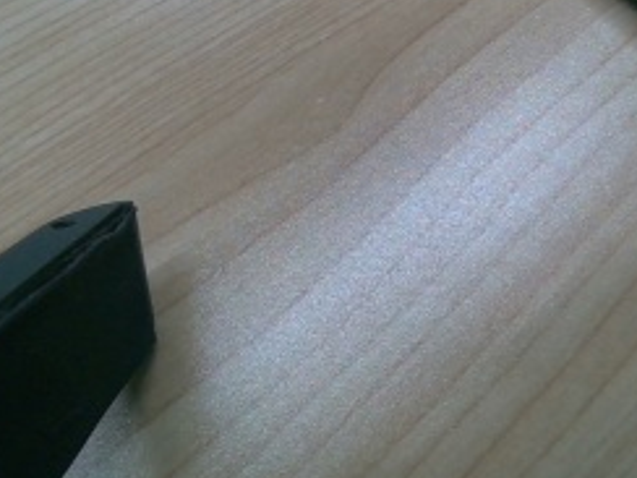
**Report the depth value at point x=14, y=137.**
~117 mm

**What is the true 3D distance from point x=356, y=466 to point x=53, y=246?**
~53 mm

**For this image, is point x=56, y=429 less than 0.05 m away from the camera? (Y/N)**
N

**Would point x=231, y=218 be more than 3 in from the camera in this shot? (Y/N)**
Y

